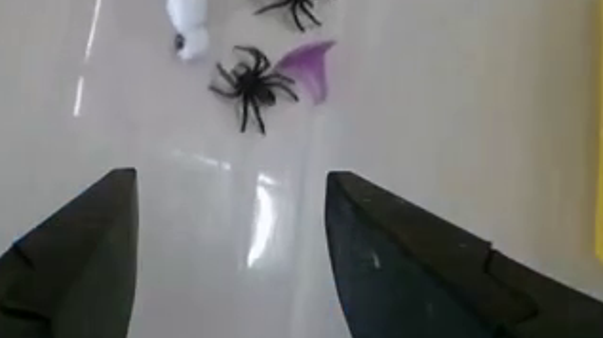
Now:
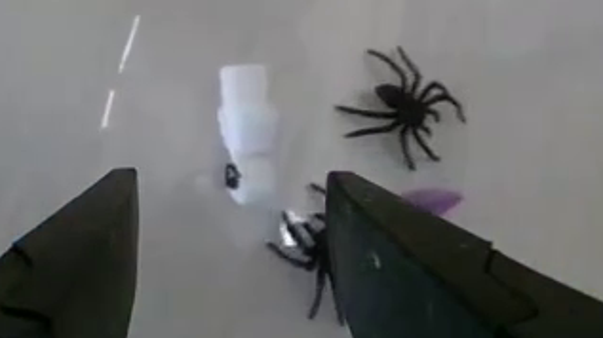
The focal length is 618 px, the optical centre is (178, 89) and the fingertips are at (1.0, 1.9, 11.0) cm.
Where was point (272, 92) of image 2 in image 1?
out of view
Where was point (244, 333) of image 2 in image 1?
[197, 143]
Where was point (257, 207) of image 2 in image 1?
[198, 61]
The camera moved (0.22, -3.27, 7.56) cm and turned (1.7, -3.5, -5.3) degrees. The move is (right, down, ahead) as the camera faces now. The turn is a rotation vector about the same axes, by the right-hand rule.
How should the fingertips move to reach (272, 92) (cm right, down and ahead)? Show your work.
In image 1: out of view, so can't triangulate
Estimated depth ≈ 16.7 cm
Right of the camera = (x - centre x) · depth / focal length = (272 - 178) · 16.7 / 618 = 2.5 cm
Down from the camera = (y - centre y) · depth / focal length = (92 - 89) · 16.7 / 618 = 0.1 cm
From the fingertips = (right, down, depth) - fingertips = (2.5, 0.1, 16.7) - (1.0, 1.9, 11.0) = (1.5, -1.8, 5.7) cm
Would the fingertips close on that exact spot? no
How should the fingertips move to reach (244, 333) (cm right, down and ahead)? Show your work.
In image 1: (197, 143)
Lens distortion: small
Without the rotation = (197, 143) rotated by (-1.7, 3.5, 5.3) degrees = (229, 165)
Disparity in y = 165 - 333 = -168 px
Pixels from centre = 165 - 89 = 76 px
Depth = (focal length · move down - pixels from centre · move ahead) / disparity = (618 · (-3.27) - 76 · 7.56) / (-168) = (-2020.86 - 574.56) / (-168) = -2595.42 / (-168) = 15.4 cm
Right of the camera = (x - centre x) · depth / focal length = (244 - 178) · 15.4 / 618 = 1.6 cm
Down from the camera = (y - centre y) · depth / focal length = (333 - 89) · 15.4 / 618 = 6.1 cm
From the fingertips = (right, down, depth) - fingertips = (1.6, 6.1, 15.4) - (1.0, 1.9, 11.0) = (0.6, 4.2, 4.4) cm
Would the fingertips close on that exact spot? no
